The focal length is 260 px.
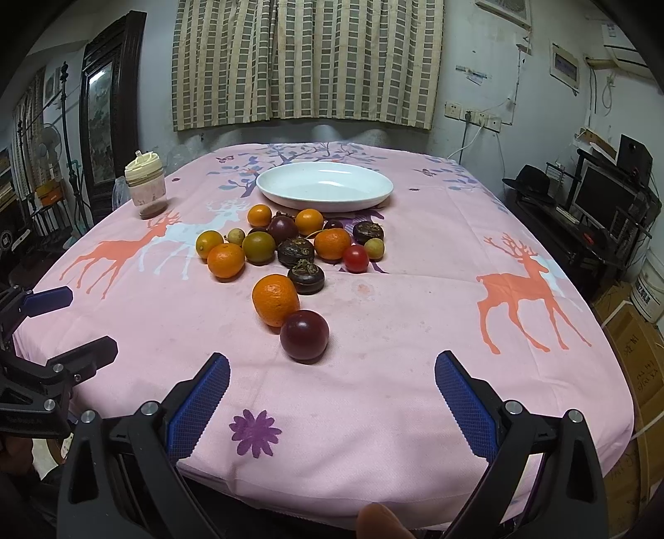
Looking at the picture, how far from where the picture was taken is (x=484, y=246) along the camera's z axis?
0.342 m

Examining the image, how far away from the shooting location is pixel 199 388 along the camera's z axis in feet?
0.254

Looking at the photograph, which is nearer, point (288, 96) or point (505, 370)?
point (505, 370)

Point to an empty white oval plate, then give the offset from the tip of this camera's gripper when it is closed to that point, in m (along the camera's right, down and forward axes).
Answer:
(323, 186), offset (-0.021, -0.233, 0.368)

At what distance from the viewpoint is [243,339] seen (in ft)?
0.680

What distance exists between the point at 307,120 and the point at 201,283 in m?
1.210

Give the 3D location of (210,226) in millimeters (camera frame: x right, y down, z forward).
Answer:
(-195, -89, 365)

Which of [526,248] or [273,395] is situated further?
[526,248]

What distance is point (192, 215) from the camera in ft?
1.298

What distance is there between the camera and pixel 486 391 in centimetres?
7.3

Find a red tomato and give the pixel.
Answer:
(355,259)

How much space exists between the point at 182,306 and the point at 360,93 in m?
1.215

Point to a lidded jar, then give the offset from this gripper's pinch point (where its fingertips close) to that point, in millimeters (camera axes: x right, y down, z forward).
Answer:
(146, 185), offset (-351, -219, 229)

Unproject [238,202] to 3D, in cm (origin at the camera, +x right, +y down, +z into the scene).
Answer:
(-17.7, -14.9, 43.5)

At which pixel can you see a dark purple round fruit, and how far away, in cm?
[305,336], 18.0 cm

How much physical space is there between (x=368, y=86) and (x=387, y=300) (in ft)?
3.986

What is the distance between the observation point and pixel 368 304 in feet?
0.804

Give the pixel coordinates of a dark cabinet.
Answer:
(103, 120)

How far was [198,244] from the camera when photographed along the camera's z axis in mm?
280

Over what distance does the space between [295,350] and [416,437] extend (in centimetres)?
10.6

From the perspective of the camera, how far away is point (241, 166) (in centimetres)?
61.4

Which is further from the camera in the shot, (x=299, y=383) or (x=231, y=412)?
(x=299, y=383)
